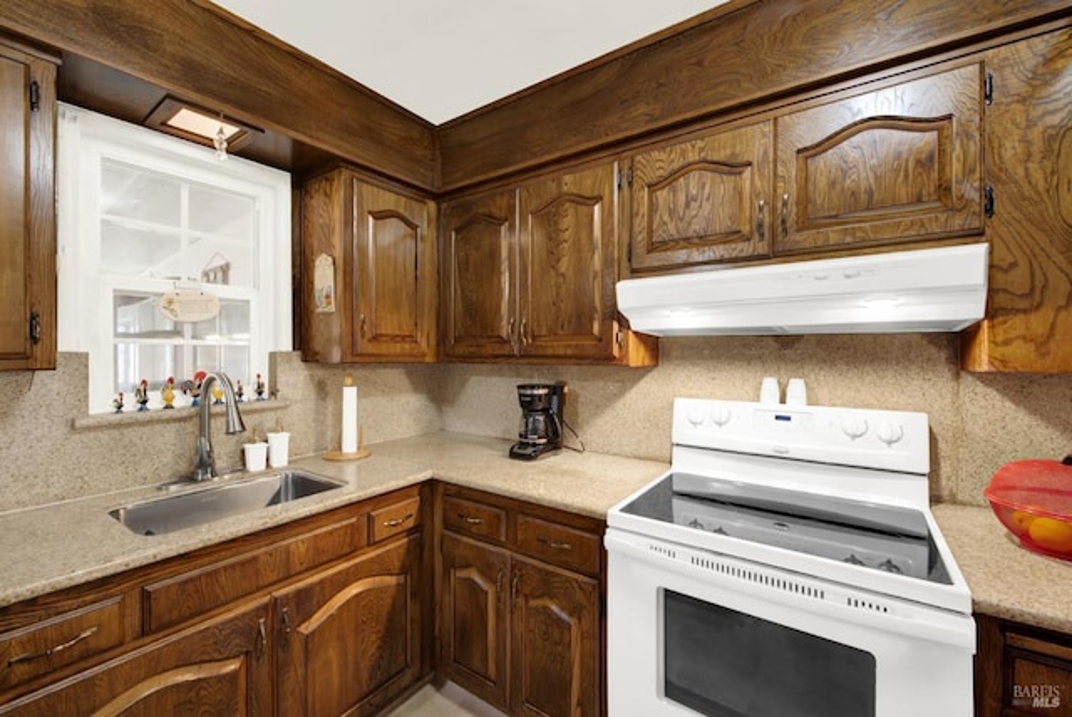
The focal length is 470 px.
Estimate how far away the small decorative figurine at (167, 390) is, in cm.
167.3
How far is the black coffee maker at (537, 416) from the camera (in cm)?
201.2
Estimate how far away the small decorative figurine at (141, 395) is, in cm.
160.8
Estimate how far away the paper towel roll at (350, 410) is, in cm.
200.6
